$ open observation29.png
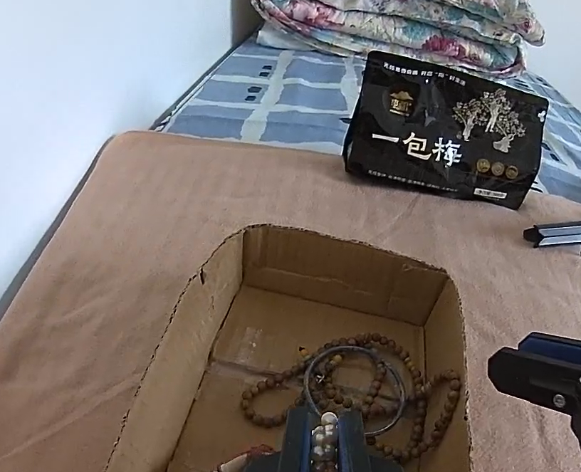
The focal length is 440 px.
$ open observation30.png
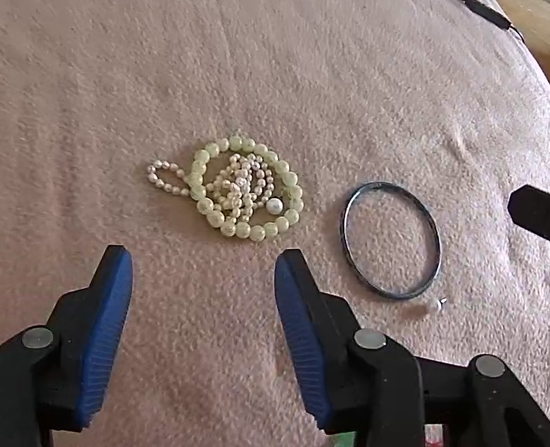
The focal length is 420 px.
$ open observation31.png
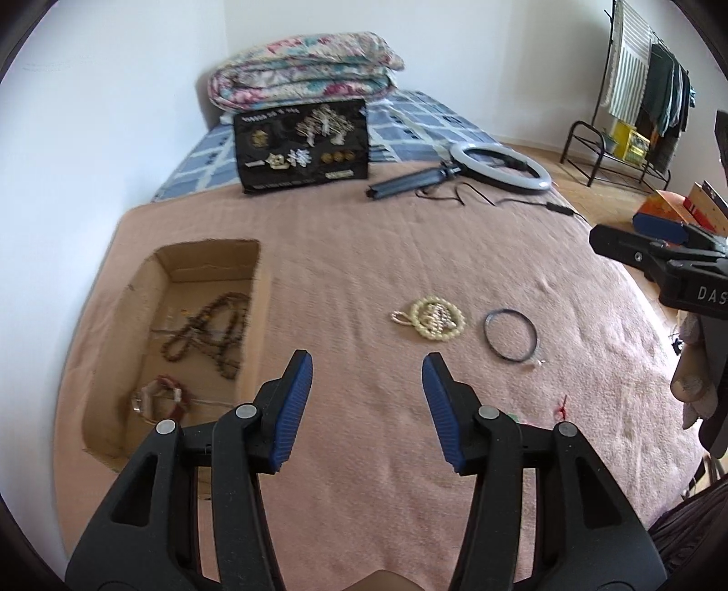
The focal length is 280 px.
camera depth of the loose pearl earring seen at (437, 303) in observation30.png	23 cm
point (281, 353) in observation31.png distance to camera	27 cm
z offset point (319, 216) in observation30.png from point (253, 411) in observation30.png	5 cm
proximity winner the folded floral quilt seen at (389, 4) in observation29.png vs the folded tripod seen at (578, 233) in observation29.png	The folded tripod
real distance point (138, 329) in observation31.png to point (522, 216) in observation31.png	61 cm
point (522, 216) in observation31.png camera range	44 cm
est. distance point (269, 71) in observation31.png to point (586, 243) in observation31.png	109 cm
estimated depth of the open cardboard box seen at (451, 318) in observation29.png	28 cm
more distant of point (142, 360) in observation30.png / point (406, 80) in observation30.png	Point (406, 80) in observation30.png
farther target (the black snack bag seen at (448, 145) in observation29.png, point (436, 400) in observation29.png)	The black snack bag seen at (448, 145) in observation29.png
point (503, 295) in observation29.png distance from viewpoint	38 cm
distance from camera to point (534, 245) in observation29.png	45 cm
